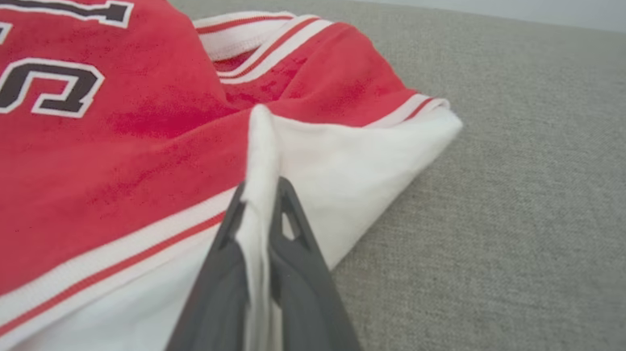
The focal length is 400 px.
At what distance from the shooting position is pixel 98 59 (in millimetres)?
155

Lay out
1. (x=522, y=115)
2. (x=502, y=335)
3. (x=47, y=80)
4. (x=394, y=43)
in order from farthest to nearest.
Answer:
(x=394, y=43)
(x=522, y=115)
(x=47, y=80)
(x=502, y=335)

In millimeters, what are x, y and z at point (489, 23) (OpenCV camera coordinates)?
(125, -108, 291)

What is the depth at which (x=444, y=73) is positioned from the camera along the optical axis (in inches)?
8.52

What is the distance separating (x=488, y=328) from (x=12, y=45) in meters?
0.199

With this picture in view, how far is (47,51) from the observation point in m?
0.150

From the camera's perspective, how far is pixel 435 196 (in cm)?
15.0

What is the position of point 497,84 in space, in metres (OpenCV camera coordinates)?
(0.095, -0.047, 0.213)

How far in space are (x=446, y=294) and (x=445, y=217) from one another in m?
0.030

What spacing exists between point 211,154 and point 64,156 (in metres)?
0.057

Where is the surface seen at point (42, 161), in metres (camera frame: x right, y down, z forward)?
(-0.099, -0.005, 0.136)

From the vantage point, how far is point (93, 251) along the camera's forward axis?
0.371 feet

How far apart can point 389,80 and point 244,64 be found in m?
0.069

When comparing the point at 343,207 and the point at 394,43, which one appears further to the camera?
the point at 394,43

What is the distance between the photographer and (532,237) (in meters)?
0.141

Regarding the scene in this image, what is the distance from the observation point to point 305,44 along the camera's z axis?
0.621 feet

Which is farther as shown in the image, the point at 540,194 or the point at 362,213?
the point at 540,194

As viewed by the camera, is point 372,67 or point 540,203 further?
point 372,67

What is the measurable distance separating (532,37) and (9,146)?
0.304 metres

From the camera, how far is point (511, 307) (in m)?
0.122

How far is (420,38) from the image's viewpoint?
0.255m

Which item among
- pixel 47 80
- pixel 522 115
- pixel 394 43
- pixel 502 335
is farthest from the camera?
pixel 394 43

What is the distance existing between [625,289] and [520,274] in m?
0.033
